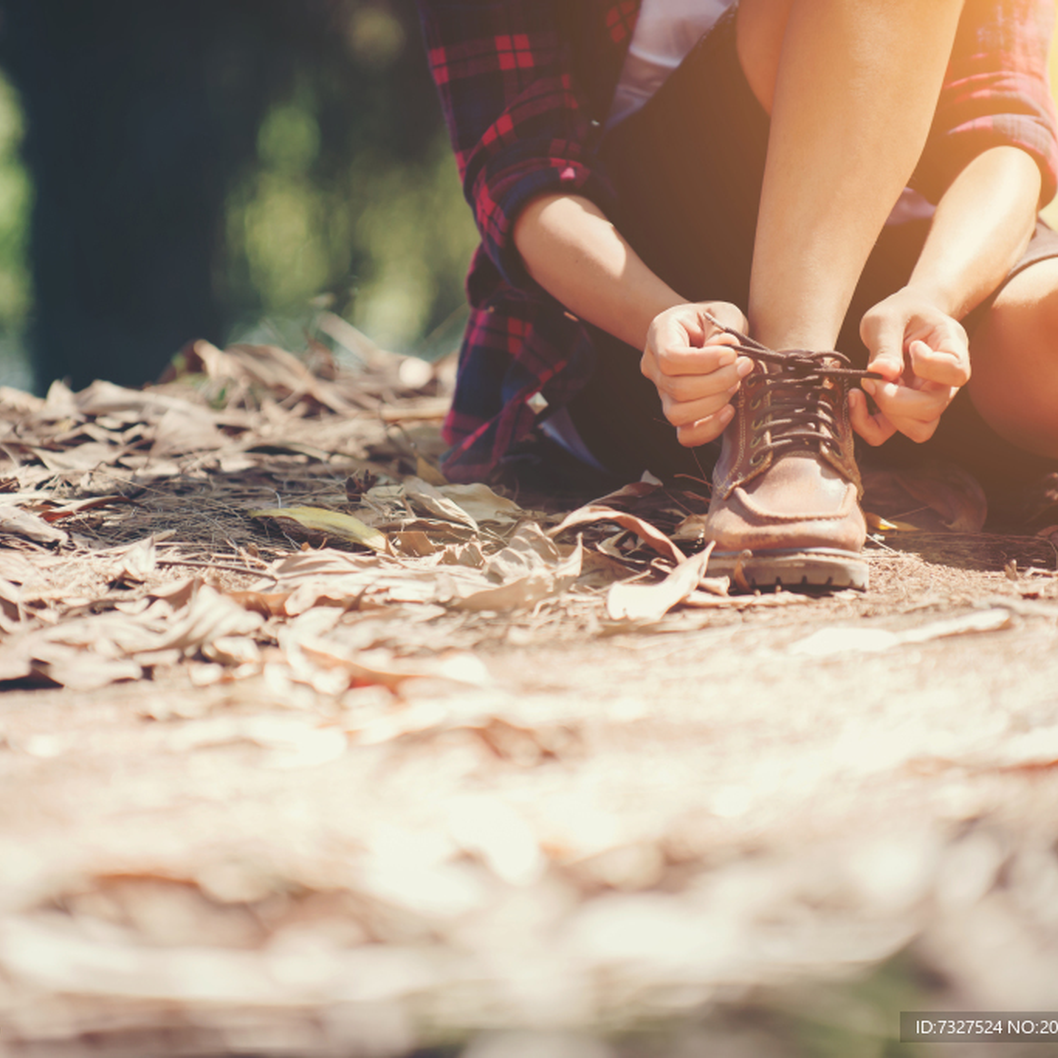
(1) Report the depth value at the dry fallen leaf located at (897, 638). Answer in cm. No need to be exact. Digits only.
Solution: 61
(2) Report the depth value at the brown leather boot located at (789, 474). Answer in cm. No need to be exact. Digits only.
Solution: 72
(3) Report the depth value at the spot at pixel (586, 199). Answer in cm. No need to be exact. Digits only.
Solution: 87
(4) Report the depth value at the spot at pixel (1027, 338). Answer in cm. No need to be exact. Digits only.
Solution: 80
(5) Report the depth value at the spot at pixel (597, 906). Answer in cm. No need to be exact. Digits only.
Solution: 43
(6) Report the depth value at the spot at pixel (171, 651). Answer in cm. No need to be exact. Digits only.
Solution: 63
